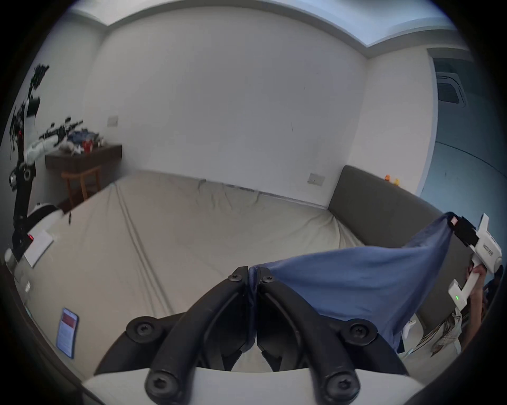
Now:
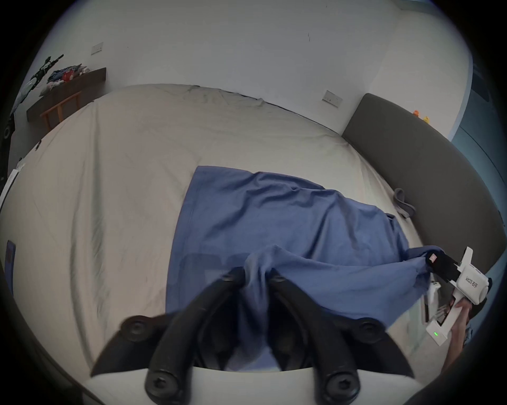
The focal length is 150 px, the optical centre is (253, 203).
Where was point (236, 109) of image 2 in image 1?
[238, 214]
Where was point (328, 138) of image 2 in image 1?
[313, 222]
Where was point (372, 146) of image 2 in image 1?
[352, 216]
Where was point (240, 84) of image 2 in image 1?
[238, 178]
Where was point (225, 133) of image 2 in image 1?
[233, 247]
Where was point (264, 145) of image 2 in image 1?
[260, 253]
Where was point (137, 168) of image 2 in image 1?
[186, 281]
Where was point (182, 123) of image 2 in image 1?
[203, 238]
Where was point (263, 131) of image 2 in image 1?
[259, 238]
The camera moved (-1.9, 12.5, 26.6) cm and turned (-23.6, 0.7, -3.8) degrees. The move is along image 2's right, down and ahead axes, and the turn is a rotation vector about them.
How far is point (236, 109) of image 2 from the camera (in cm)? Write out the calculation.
Match in image 1: (238, 214)
Lens distortion: too large to triangulate
Estimated depth ~ 62.0 cm
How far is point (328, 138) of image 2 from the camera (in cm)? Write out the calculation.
Match in image 1: (313, 222)
Lens distortion: too large to triangulate
Estimated depth ~ 80.8 cm
